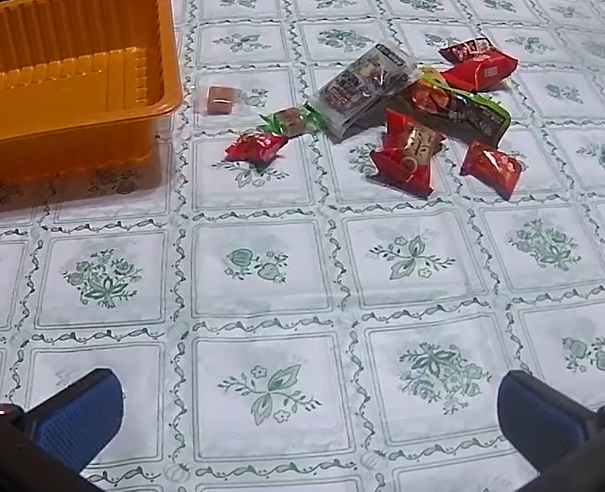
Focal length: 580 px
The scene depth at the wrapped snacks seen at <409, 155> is 0.400 meters.
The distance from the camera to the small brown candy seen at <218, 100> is 0.453 meters.
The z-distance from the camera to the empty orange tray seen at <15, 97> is 0.468 meters.
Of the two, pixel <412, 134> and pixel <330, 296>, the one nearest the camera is pixel <330, 296>.
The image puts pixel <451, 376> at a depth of 0.321 meters.
